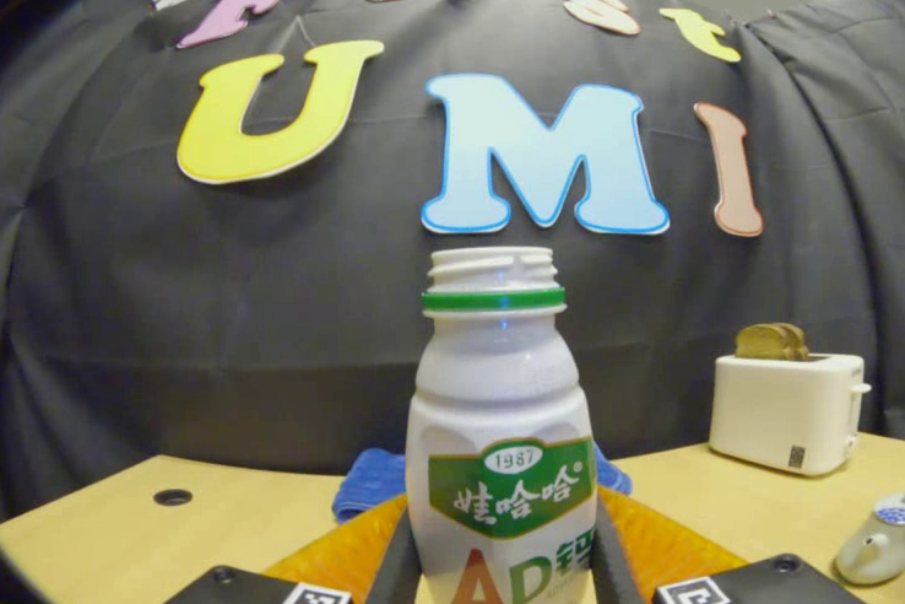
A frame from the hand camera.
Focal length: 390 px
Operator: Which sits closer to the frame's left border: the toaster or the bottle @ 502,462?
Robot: The bottle
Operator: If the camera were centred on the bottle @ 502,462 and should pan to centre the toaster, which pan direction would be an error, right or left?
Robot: Left
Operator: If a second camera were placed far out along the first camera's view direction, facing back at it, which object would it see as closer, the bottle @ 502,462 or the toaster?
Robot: The toaster
